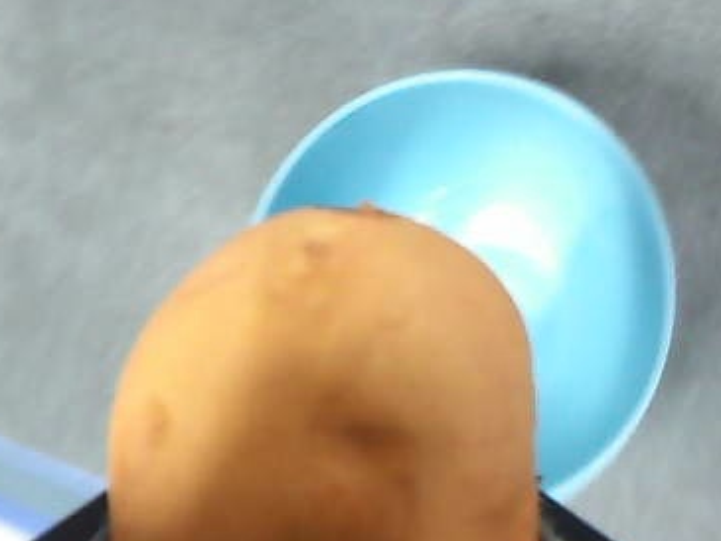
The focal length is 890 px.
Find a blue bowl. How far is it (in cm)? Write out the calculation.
Location: (587, 263)
Edges: (353, 101), (657, 383)
Apparent size = sqrt((657 - 353)**2 + (383 - 101)**2) = 415 px
Real size ~ 11.1 cm
Distance = focal length * real size / apparent size = 890 * 11.1 / 415 = 23.8 cm
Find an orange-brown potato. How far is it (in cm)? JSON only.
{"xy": [320, 500], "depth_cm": 9.2}
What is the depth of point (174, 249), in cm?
34.0
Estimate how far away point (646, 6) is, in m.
0.27
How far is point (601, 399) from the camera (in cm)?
23.8
